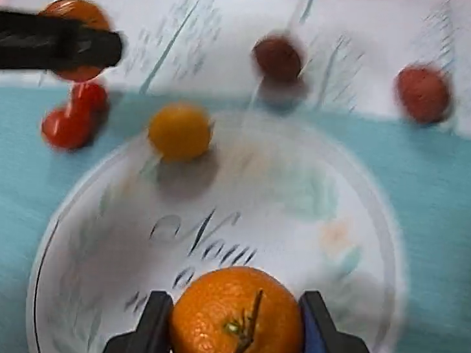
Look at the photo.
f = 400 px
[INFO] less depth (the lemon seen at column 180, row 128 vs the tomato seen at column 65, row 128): lemon
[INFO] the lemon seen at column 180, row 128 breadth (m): 0.035
